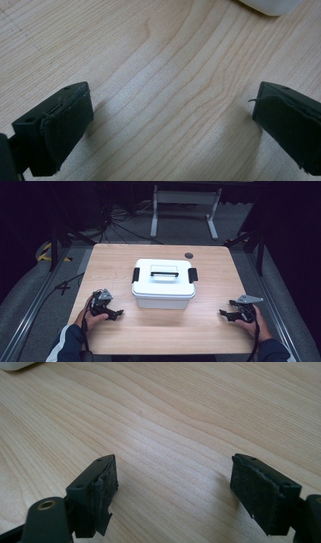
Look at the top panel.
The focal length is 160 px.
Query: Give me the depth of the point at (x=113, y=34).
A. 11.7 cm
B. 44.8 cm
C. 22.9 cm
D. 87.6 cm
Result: A.
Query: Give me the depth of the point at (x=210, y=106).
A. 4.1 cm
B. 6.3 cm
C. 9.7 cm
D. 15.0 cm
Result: C.
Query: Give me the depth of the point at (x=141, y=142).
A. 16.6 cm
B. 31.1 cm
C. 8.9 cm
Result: C.
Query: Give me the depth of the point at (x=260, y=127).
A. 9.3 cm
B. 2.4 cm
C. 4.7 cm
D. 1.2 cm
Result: A.
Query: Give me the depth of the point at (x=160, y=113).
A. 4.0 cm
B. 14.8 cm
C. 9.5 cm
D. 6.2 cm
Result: C.
